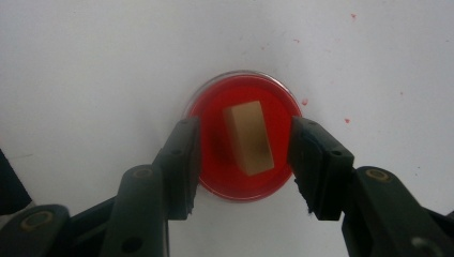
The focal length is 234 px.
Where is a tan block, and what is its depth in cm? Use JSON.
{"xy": [248, 135], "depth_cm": 11.9}
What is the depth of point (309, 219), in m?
0.18
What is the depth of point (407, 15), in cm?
17.9
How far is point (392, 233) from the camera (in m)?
0.05
